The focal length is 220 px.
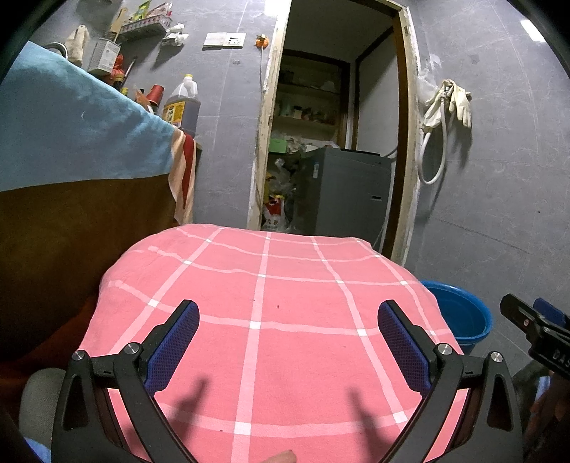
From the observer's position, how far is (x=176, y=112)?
0.535 m

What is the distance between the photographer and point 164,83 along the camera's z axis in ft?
2.012

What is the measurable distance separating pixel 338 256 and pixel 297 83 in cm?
214.5

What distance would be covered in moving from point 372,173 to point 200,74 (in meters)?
1.097

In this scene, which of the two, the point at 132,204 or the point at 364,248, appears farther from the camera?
the point at 364,248

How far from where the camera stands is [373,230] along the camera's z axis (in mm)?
1339

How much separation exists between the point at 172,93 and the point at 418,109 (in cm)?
107.5

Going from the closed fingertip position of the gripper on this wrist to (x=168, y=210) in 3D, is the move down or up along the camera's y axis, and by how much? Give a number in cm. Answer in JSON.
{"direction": "up", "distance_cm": 10.8}

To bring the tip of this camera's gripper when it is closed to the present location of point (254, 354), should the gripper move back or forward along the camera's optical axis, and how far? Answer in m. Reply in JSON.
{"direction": "forward", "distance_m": 0.026}

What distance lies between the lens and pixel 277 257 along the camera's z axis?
1.241 feet

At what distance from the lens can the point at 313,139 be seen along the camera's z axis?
200.4 centimetres

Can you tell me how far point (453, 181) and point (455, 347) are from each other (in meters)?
0.887

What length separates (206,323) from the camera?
0.592ft

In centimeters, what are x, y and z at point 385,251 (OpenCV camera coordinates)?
(52.6, 6.4, 108.0)

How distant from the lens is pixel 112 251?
254 mm

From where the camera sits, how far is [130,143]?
25.1 centimetres

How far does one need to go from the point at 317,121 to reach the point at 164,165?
6.301 feet

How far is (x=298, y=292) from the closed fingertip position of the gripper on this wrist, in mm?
124

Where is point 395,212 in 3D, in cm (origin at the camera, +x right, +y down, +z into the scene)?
(55.4, -13.8, 101.0)

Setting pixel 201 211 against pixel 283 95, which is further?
pixel 283 95

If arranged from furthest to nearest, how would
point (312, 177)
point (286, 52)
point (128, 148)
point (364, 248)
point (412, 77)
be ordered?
1. point (286, 52)
2. point (312, 177)
3. point (412, 77)
4. point (364, 248)
5. point (128, 148)

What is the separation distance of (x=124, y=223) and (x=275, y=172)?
1.590 metres

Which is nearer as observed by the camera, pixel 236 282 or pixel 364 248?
pixel 236 282

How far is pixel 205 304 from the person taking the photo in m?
0.205

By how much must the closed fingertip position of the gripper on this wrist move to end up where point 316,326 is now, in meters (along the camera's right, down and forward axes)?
(0.029, 0.048, 0.067)

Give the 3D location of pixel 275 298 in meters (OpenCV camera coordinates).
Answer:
(-0.012, 0.064, 0.230)

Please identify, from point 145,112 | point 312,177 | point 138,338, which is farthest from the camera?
point 312,177
